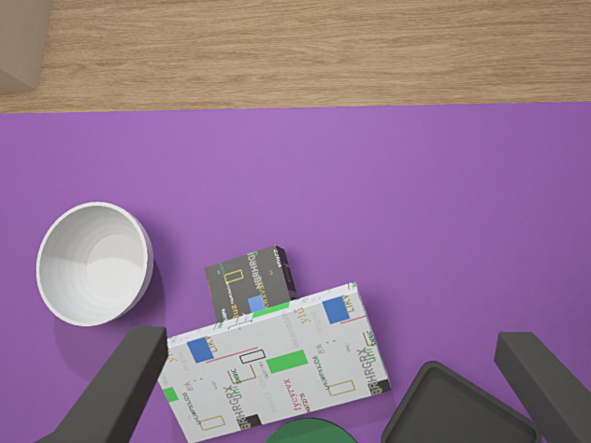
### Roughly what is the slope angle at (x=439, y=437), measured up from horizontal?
Approximately 0°

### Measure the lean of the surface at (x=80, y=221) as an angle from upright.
Approximately 23°

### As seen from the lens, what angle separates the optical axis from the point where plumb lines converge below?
Approximately 15°

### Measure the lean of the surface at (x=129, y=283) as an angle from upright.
Approximately 90°

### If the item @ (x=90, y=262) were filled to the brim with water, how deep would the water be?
Approximately 36 mm

